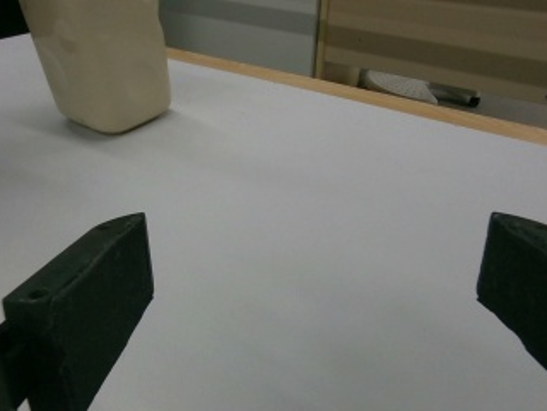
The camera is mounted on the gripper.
**In this picture, how far from the camera is the point at x=231, y=67?
Options: 12.7 inches | 21.0 inches | 7.7 inches**
21.0 inches

**Please compute the straight-line distance between the point at x=424, y=26 and the point at x=224, y=125.
Options: 95.1 inches | 191.7 inches | 47.1 inches**
47.1 inches

**Is the point at x=127, y=17 more remote from the camera than the point at x=224, y=125?
Options: No | Yes**
No

**The point at x=9, y=276 from the point at x=407, y=278, distance?
Options: 4.3 inches | 8.3 inches**
8.3 inches

**Between the point at x=424, y=26 and the point at x=407, y=278, what's closest to the camera?
Options: the point at x=424, y=26 | the point at x=407, y=278**
the point at x=407, y=278

